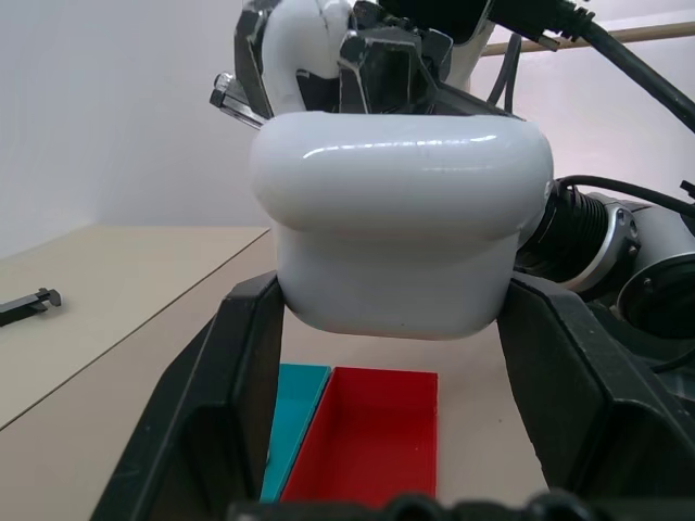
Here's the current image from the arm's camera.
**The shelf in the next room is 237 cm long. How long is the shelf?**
237 cm

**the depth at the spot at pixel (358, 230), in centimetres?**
7.3 cm.

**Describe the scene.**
A glossy white rounded object is held up between black gripper fingers above a pale tabletop. A red tray and a teal one sit side by side on the table below. Another robotic device with black cables is visible at the top and right, against a plain light wall.

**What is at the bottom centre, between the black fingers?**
It is an open red rectangular tray next to a teal one.

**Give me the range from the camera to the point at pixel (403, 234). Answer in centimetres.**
7.4 cm.

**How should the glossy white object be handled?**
Grip it firmly but gently; it looks smooth and slippery.

